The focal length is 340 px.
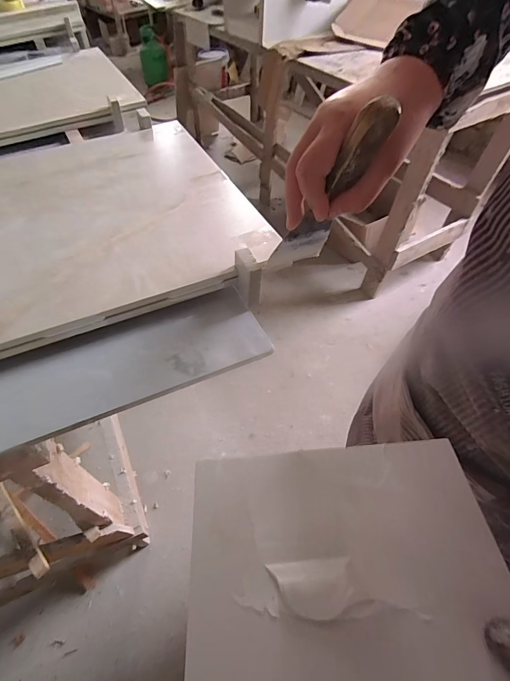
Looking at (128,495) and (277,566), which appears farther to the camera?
(128,495)

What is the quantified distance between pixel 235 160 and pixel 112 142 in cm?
200.3

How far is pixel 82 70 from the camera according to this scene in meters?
0.839

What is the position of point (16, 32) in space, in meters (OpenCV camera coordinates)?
(-0.670, -0.836, 0.992)

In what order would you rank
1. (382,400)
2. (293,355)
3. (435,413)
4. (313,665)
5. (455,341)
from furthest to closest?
(293,355) > (382,400) > (435,413) > (455,341) > (313,665)

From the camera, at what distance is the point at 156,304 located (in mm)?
381

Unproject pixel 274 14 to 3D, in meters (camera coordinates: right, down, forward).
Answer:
(0.054, -1.222, 1.498)

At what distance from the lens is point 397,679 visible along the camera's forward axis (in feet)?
0.589

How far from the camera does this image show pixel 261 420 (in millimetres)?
1253

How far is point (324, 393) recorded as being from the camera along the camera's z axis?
1.342 metres

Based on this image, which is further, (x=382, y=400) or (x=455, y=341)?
(x=382, y=400)

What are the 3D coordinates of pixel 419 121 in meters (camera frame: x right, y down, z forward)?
(0.125, -0.166, 0.310)

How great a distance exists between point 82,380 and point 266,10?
5.559 ft

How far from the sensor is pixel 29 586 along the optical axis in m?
0.674

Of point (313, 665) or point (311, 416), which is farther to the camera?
point (311, 416)

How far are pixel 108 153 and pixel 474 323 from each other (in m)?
0.586

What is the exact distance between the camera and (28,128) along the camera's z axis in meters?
0.643

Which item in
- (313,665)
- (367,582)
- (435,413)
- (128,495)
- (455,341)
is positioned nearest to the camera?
(313,665)

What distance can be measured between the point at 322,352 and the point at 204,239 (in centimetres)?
110.0

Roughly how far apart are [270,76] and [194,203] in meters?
1.603

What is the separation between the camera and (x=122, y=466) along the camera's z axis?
837mm

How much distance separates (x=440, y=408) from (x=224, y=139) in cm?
260.2

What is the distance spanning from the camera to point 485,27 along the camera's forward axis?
0.297 m
